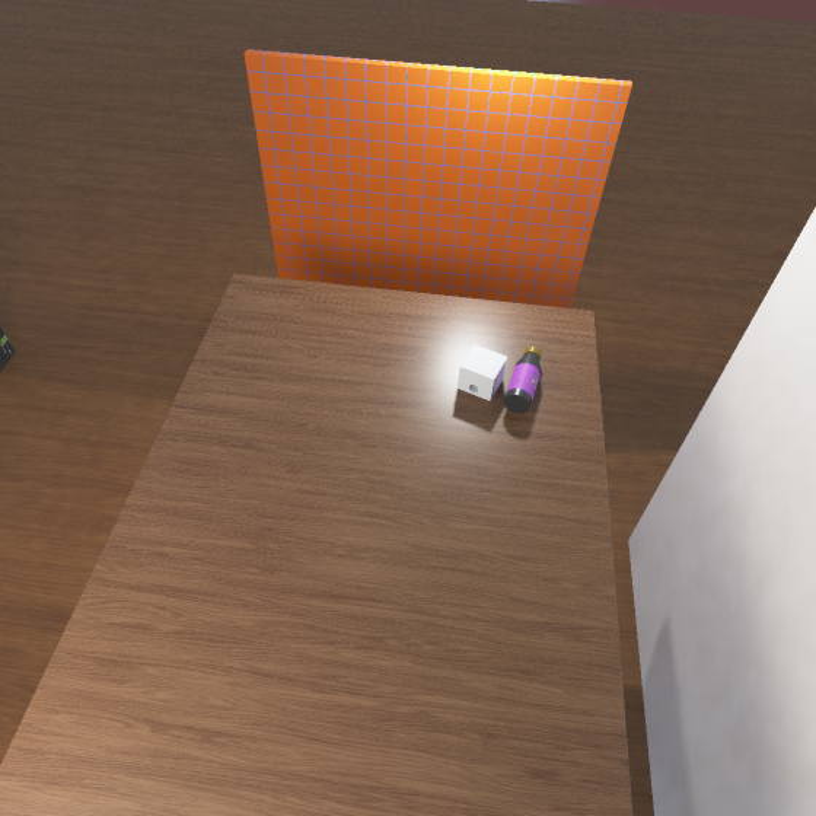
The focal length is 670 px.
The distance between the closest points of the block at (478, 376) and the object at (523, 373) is 1.5 cm.
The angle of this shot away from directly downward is 40 deg.
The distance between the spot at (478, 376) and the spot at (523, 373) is 7.9 cm.
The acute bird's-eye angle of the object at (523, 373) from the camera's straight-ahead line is 17 deg.
